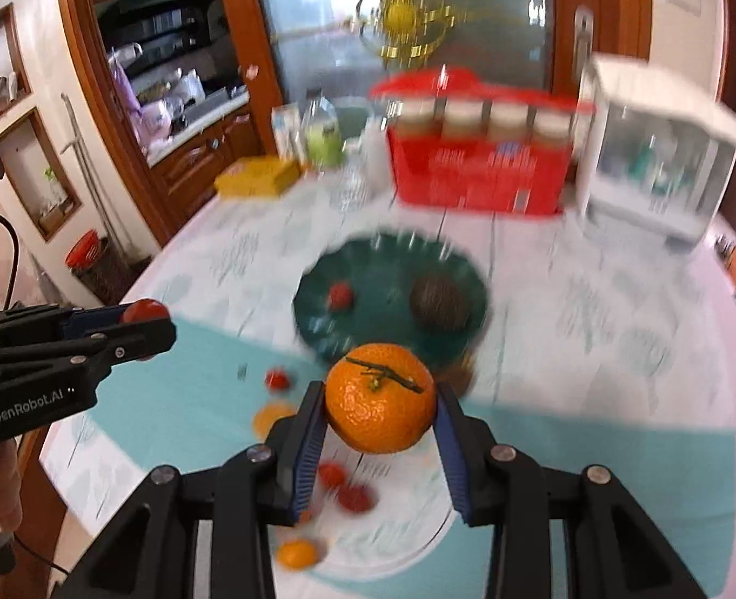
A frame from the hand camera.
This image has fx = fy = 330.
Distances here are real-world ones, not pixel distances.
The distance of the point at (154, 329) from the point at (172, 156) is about 151.1 centimeters.
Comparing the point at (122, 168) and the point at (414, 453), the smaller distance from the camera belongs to the point at (414, 453).
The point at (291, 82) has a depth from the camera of 64.3 centimeters.
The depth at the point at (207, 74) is 164.5 centimeters.
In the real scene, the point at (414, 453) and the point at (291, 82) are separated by 78.1 centimeters, point to point.
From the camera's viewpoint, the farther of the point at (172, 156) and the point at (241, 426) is the point at (172, 156).
